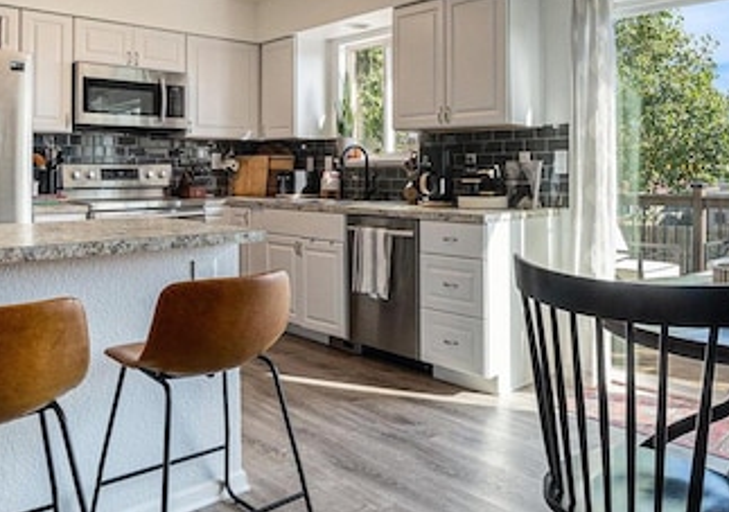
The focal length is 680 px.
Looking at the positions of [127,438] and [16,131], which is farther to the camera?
[16,131]

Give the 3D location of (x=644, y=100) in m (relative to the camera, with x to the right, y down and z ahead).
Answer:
(1.50, -0.83, 3.42)

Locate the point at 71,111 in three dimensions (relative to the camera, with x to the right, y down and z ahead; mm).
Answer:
(-1901, -969, 4712)

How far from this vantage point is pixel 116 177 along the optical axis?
5.19 meters

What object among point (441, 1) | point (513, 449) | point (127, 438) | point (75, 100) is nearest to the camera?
point (127, 438)

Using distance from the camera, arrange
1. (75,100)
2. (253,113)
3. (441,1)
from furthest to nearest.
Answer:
(253,113), (75,100), (441,1)

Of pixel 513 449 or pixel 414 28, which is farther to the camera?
pixel 414 28

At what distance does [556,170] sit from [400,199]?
1285mm

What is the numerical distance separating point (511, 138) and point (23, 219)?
281 centimetres

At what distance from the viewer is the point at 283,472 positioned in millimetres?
2665

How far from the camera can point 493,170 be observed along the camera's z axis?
13.0 ft

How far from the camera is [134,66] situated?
4.92m

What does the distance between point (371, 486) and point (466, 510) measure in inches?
14.9

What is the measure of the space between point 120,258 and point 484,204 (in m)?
2.12

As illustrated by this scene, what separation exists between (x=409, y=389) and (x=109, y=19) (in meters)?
3.26

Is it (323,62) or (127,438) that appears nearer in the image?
(127,438)

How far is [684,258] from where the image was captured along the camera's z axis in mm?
3337

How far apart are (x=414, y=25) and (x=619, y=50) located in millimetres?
1243

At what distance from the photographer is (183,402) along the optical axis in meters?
2.40

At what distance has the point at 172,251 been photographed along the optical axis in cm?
233

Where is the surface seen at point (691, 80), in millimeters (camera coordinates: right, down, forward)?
(1668, -897, 3223)

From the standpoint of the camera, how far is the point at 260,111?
18.3ft

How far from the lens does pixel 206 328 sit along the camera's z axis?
1.83 meters
